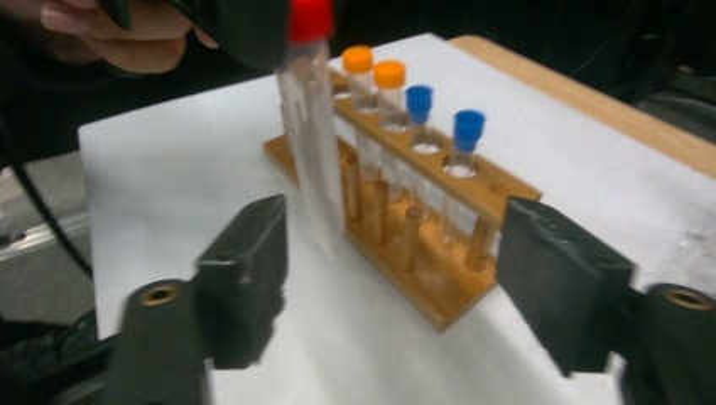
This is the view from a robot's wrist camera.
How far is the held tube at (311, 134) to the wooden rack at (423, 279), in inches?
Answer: Estimated: 6.2 in.
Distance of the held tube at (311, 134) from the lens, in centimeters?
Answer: Somewhere near 12.2 cm.
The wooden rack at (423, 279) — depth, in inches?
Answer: About 9.8 in from the camera.
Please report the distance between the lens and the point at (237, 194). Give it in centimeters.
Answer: Approximately 33.4 cm.
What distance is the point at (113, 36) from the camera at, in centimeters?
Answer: The point at (113, 36) sits about 15.0 cm away.
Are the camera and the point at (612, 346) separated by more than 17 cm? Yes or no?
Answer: no
